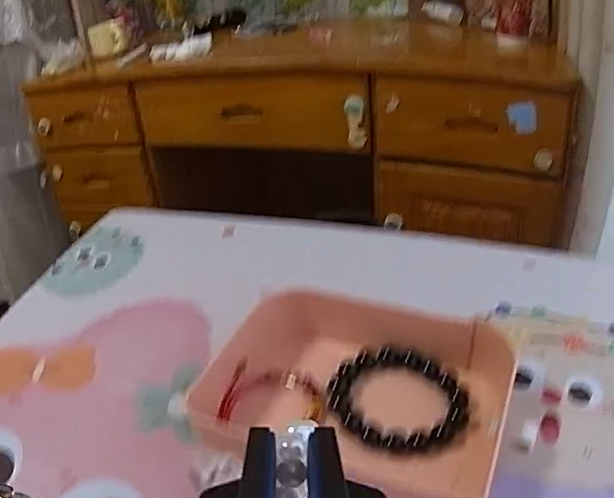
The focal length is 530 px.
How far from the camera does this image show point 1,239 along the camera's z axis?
4.050 feet

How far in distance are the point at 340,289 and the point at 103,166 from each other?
89.6 cm

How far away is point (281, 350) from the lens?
0.369m

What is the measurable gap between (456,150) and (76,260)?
24.87 inches

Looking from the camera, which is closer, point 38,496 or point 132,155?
point 38,496

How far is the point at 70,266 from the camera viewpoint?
507 millimetres

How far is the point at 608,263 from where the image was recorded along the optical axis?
0.435m

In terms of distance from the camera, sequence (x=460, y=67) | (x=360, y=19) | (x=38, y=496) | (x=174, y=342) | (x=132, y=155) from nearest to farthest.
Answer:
1. (x=38, y=496)
2. (x=174, y=342)
3. (x=460, y=67)
4. (x=132, y=155)
5. (x=360, y=19)

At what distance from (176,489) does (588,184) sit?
0.652m

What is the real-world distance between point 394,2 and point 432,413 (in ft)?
3.932

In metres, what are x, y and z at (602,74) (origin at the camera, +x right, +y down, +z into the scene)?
(0.396, -0.245, 0.599)

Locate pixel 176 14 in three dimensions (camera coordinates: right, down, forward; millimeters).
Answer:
(-367, -689, 1376)

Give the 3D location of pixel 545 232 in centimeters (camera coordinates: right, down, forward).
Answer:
(43.2, -3.7, 88.3)

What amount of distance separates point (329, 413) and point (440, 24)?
41.98 inches

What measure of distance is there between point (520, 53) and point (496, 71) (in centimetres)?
15.3

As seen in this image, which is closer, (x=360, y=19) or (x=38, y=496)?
(x=38, y=496)

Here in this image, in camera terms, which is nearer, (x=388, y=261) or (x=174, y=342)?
(x=174, y=342)

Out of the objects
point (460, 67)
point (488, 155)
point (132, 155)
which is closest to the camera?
point (460, 67)

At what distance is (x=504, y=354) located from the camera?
0.301 metres

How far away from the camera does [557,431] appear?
29.3 cm

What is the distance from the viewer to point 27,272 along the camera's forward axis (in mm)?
1324

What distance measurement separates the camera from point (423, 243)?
484mm

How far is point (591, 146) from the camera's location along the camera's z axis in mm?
667
